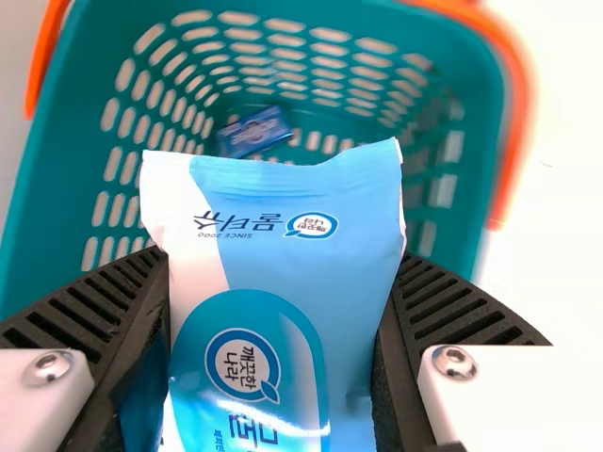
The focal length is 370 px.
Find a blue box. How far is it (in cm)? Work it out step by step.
Location: (254, 132)
Edge pixels: (219, 149), (287, 118)
Size in pixels = √((287 - 219)² + (149 - 118)²) = 75 px
Actual size ≈ 7.8 cm
Distance = focal length × actual size / size in pixels = 370 × 7.8 / 75 = 38.5 cm
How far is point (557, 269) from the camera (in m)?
0.247
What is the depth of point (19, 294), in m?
0.215
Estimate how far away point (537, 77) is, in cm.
24.8
